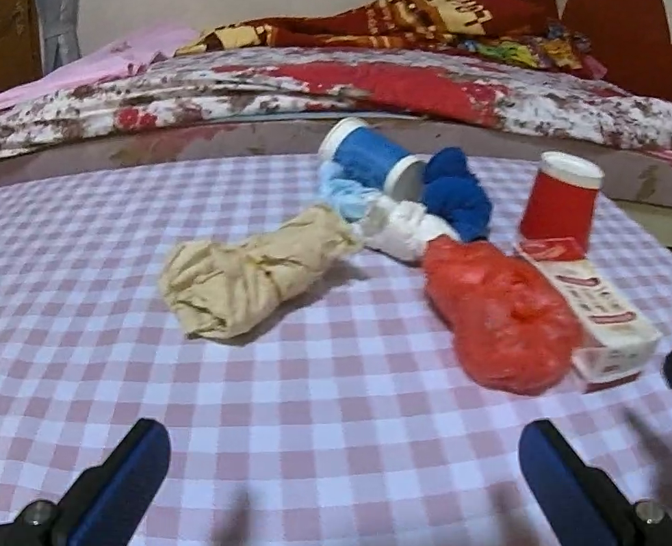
From the look of it, the point at (311, 393) is 7.9 inches from the camera.
Relative to the point at (558, 201), the point at (337, 82) is further back by 10.6 inches.
The camera is separated from the point at (50, 153) by 19.4 inches.
The estimated depth of the point at (319, 505) from the camera is 5.9 inches.
From the look of it, the point at (378, 453) is 6.7 inches from the camera.
In camera coordinates, the point at (64, 2) has a depth of 51.6 inches.
